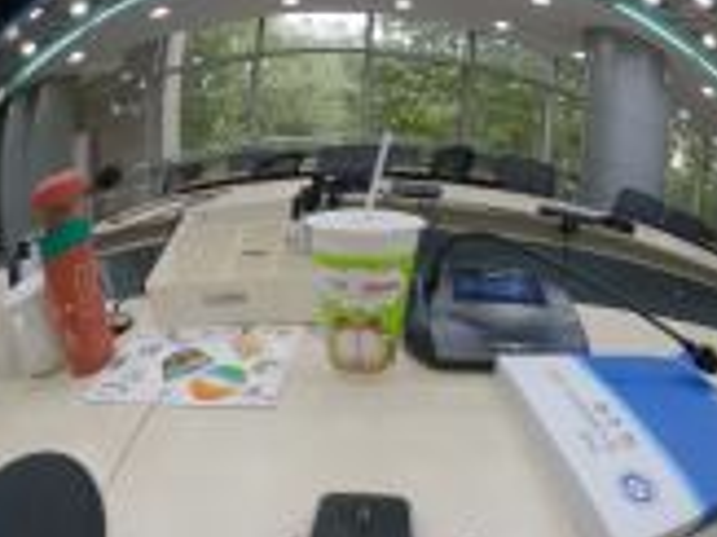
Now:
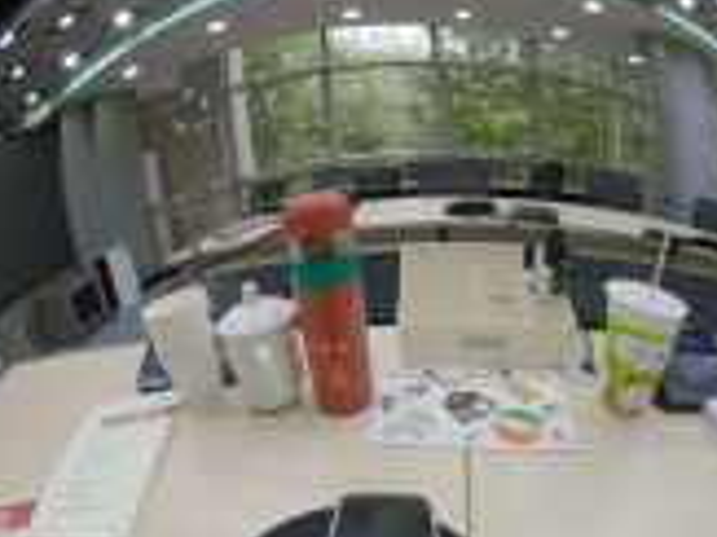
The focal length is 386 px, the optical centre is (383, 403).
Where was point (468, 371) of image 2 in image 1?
[207, 330]
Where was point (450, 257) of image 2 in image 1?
[230, 217]
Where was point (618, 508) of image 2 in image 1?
[279, 481]
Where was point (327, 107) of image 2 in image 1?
[252, 92]
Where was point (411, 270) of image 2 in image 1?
[186, 233]
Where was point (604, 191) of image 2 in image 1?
[517, 177]
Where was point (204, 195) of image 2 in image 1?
[127, 178]
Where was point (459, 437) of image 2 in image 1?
[153, 393]
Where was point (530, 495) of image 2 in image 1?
[182, 455]
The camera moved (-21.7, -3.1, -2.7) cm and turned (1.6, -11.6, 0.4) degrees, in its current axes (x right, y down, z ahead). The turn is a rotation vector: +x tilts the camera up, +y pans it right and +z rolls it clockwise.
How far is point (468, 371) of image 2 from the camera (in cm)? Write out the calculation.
Same point in image 1: (207, 330)
Lens distortion: too large to triangulate
Depth: about 46.1 cm
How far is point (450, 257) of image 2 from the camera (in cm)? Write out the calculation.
Same point in image 1: (230, 217)
Lens distortion: too large to triangulate
Depth: about 51.0 cm
